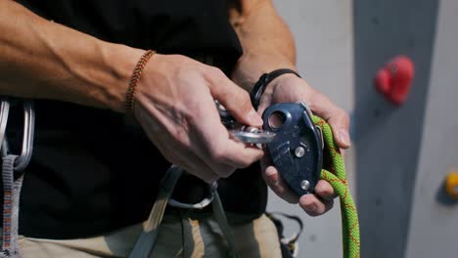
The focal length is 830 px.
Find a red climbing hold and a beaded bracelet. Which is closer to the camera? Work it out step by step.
Red climbing hold: at (395, 79), depth ≈ 159.7 cm
Beaded bracelet: at (135, 81), depth ≈ 79.3 cm
Compare the depths: 79.3 < 159.7
Answer: beaded bracelet
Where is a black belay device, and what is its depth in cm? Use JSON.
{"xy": [295, 145], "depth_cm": 83.7}
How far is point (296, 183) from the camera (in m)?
0.840
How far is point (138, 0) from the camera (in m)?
0.874
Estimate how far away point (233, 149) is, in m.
0.761
